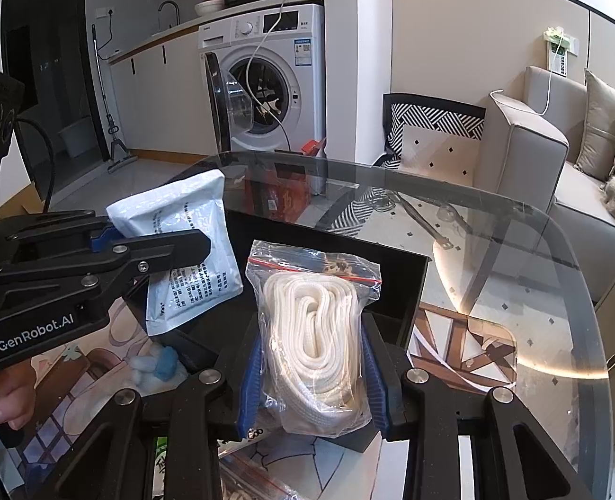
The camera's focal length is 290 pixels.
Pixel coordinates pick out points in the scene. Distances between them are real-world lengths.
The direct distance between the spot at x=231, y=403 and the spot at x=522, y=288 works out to 33 centimetres.
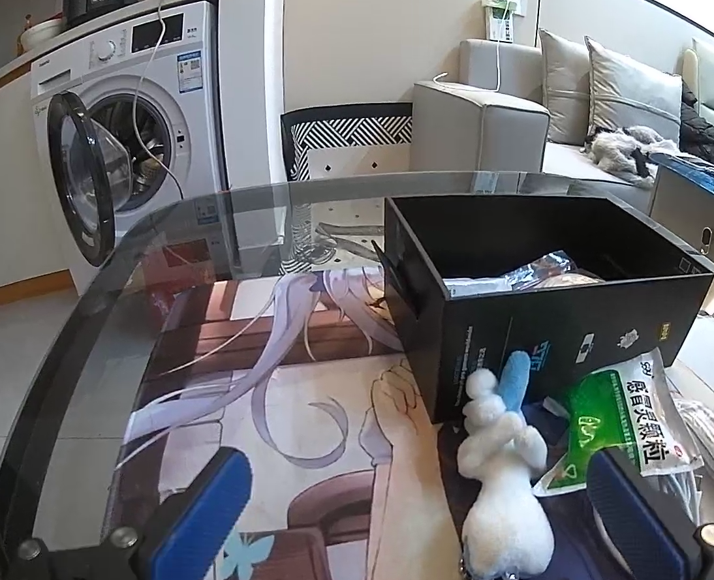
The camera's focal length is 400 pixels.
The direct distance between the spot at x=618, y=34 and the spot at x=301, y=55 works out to 142 centimetres.
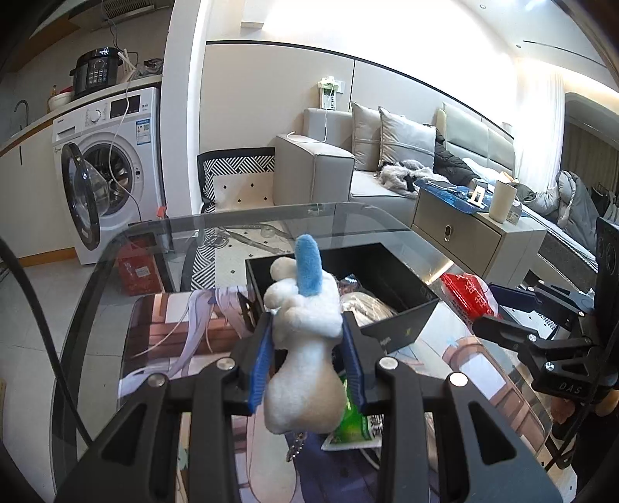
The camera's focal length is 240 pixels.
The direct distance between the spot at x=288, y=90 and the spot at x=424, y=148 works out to 96 centimetres.
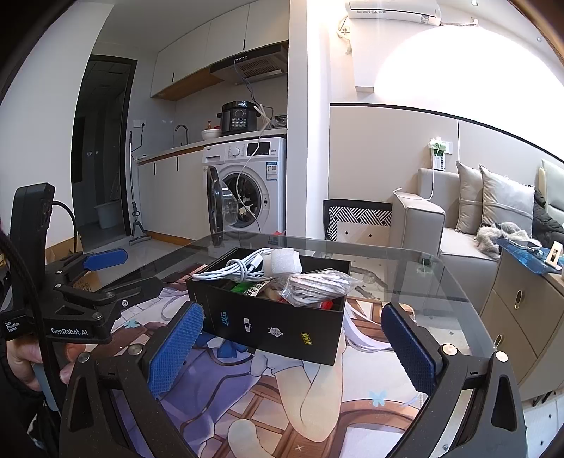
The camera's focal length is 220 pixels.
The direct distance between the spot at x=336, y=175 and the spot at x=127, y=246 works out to 215 centimetres.
